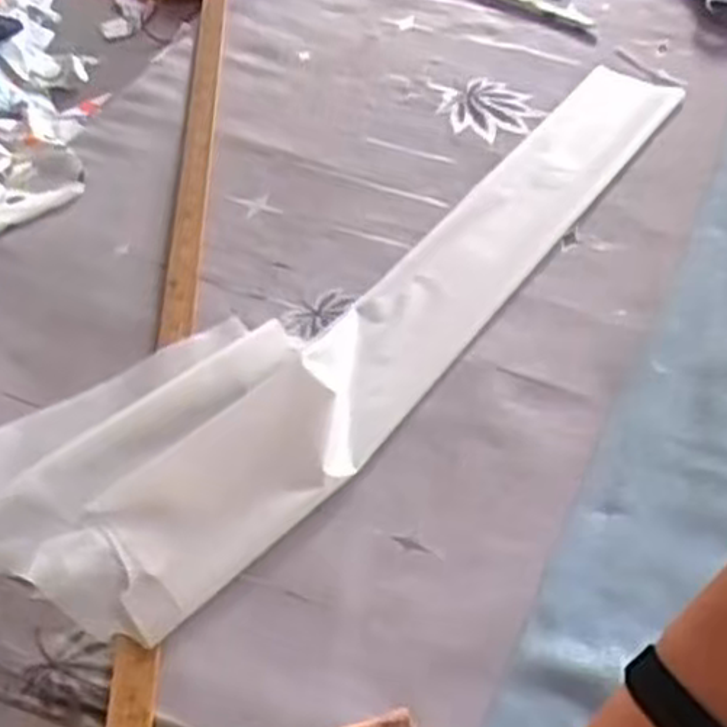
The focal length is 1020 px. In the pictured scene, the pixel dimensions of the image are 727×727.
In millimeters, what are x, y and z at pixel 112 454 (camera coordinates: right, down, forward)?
(-169, 62, 689)

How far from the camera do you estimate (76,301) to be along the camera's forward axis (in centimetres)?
81.4

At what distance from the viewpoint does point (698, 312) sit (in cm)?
82.2

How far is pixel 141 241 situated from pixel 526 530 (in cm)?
41.4

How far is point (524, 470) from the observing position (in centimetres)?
70.4

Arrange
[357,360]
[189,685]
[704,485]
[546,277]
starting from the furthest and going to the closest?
[546,277]
[357,360]
[704,485]
[189,685]

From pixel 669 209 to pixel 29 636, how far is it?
641 mm

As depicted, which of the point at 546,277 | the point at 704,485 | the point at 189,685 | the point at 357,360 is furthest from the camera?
the point at 546,277

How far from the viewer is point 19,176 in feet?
2.995

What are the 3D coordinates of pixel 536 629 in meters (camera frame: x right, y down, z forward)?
(0.105, 0.161, 0.615)

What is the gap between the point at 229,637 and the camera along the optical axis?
0.610 metres

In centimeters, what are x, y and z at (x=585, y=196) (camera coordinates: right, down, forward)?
(20.4, -15.4, 93.9)

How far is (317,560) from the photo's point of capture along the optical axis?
0.648 metres

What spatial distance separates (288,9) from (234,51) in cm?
10.5

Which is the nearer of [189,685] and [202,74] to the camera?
[189,685]

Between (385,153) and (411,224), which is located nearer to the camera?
(411,224)

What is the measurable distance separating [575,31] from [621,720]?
93.3cm

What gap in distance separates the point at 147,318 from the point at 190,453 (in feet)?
0.526

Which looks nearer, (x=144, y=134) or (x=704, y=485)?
(x=704, y=485)

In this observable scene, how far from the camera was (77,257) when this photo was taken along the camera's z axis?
84.8cm

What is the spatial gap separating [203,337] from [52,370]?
11.6 centimetres

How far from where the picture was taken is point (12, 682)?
1.983 ft

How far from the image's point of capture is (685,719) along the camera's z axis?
44.6cm
